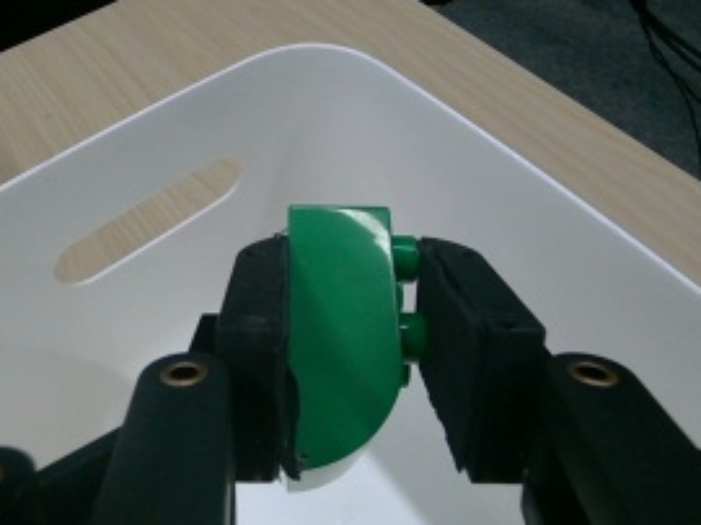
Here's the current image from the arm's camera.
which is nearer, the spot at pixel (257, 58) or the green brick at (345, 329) The green brick at (345, 329).
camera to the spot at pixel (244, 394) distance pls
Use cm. 7 cm.
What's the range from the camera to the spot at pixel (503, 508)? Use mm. 259 mm.
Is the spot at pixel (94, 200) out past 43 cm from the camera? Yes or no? No.
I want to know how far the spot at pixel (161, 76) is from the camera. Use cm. 40 cm.
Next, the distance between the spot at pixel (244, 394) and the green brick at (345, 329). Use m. 0.03 m.
